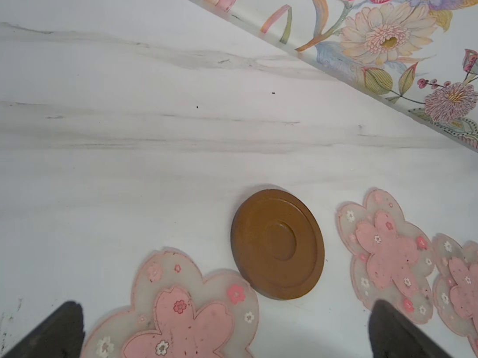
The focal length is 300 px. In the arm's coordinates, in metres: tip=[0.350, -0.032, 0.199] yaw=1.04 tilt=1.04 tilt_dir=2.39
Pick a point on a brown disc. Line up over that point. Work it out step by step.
Brown disc: at (276, 234)
Where the gripper would land: (145, 333)
Gap right in the image ≈ 0.128 m
Gap up in the image ≈ 0.088 m
Image right, in the arm's axes = (cos(yaw), sin(yaw)) = (cos(1.04), sin(1.04)) = (0.506, 0.862)
Image up, in the arm's axes = (-sin(yaw), cos(yaw)) = (-0.862, 0.506)
Move = gap right × image right + gap up × image up = 0.128 × (0.506, 0.862) + 0.088 × (-0.862, 0.506) = (-0.011, 0.155) m
New position = tip + move = (0.350, -0.032) + (-0.011, 0.155) = (0.339, 0.123) m
Length of the move = √((-0.011)² + 0.155²) = 0.155 m
Lined up already (within 0.02 m)? 0.155 ≥ 0.02, so no
